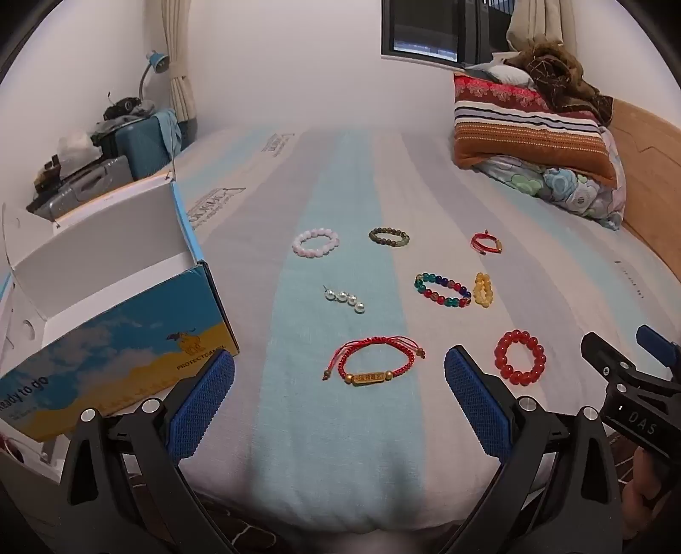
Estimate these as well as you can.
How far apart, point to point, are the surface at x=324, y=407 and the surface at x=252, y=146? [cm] Roughly 102.7 centimetres.
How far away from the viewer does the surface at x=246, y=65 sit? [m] I'd estimate 0.894 metres.
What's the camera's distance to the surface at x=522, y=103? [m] The camera is 0.634 metres from the surface at x=522, y=103.
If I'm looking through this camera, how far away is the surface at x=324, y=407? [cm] About 20.6 centimetres.
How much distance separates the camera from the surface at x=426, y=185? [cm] 65.1 centimetres or so.
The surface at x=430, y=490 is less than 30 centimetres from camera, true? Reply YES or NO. YES
